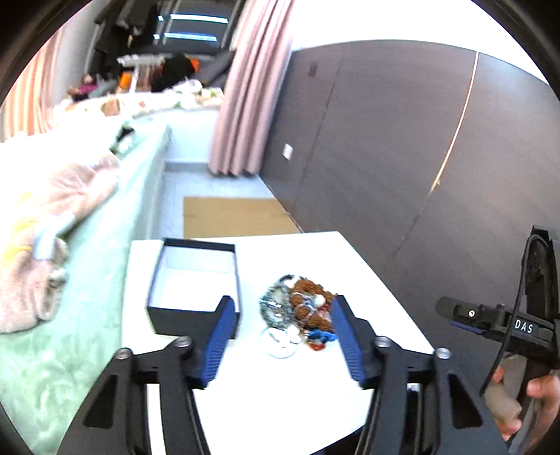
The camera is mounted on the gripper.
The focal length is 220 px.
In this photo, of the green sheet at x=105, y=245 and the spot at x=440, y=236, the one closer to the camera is the green sheet at x=105, y=245.
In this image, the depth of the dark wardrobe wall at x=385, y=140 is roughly 0.71 m.
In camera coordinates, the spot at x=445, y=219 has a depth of 0.53 m.
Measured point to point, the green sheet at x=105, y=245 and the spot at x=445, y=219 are 0.86 m apart.
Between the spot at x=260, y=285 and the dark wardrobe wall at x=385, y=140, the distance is 0.75 m.
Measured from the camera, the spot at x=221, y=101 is 1.32 m away.
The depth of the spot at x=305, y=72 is 1.10 m.
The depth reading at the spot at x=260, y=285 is 0.32 m.
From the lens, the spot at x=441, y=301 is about 0.15 m away.
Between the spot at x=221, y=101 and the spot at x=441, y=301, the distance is 1.72 m.
